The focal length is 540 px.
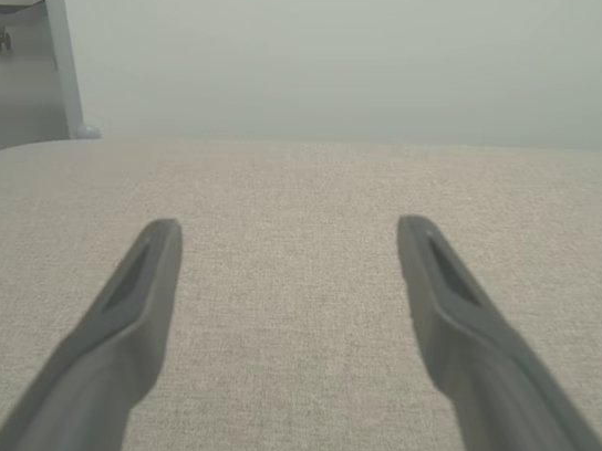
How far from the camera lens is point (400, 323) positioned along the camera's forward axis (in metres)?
0.318

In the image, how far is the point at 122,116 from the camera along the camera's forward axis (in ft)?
2.996

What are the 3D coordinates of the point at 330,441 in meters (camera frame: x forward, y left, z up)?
(0.259, -0.014, -0.102)

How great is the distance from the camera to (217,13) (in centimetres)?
80.3

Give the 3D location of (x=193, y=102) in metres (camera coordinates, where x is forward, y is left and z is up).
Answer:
(0.885, 0.177, 0.206)

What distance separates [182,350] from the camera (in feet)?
0.982

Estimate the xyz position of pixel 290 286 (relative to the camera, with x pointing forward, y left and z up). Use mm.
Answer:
(343, 6, -38)

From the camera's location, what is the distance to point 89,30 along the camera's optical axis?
84.0 centimetres

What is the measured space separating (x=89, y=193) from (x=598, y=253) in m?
0.392

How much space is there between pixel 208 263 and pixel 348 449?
0.511 ft

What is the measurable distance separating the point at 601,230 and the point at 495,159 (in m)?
0.136

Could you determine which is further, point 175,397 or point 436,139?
point 436,139

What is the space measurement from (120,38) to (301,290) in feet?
2.198

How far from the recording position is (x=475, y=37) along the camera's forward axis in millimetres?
788

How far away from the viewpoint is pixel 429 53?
80.4 centimetres

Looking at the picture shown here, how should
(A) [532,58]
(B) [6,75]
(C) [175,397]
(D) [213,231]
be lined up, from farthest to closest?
1. (B) [6,75]
2. (A) [532,58]
3. (D) [213,231]
4. (C) [175,397]

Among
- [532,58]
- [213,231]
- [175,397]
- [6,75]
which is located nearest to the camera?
[175,397]

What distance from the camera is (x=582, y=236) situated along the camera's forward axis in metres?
0.396

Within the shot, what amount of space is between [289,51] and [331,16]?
84mm

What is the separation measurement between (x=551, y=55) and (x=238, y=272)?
67.6cm

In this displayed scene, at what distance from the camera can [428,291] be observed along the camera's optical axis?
87mm

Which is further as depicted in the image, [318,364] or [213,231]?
[213,231]

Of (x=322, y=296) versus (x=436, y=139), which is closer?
(x=322, y=296)
